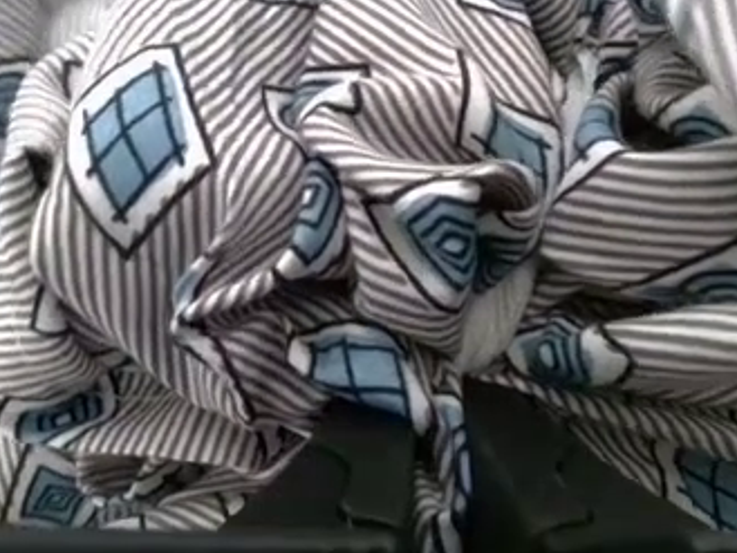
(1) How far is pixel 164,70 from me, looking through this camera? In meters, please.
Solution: ~0.09 m
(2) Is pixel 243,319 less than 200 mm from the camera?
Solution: yep
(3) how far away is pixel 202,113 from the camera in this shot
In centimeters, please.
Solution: ~9 cm
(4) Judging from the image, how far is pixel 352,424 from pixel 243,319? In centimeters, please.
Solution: ~2 cm
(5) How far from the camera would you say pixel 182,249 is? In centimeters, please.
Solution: ~9 cm
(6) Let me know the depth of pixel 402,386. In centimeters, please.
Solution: ~9 cm
